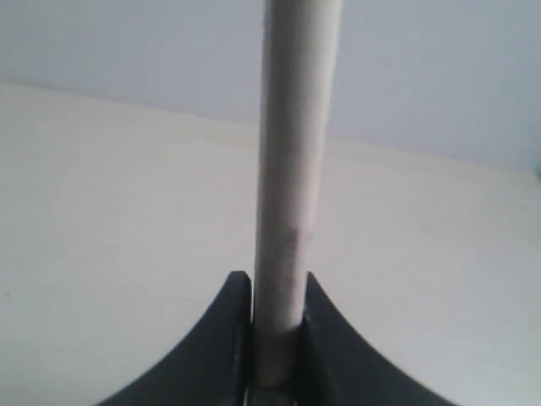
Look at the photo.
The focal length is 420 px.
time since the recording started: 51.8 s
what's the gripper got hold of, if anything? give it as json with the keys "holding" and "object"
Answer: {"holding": true, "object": "long pale grey rod"}
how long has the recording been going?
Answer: it's been going for 51.8 seconds.
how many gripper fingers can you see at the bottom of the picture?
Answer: two fingers
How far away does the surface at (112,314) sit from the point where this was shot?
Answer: Roughly 29.6 centimetres.
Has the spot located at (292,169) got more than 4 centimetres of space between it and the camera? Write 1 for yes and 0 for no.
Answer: 1
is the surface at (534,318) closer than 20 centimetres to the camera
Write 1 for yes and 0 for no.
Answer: 0
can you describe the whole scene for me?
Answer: a long pale grey rod stands upright in the middle of the view, with its lower end between two dark gripper fingers. behind it is a plain, pale surface with a bluish-grey area beyond it. the picture is a bit blurry and there's not much else around.
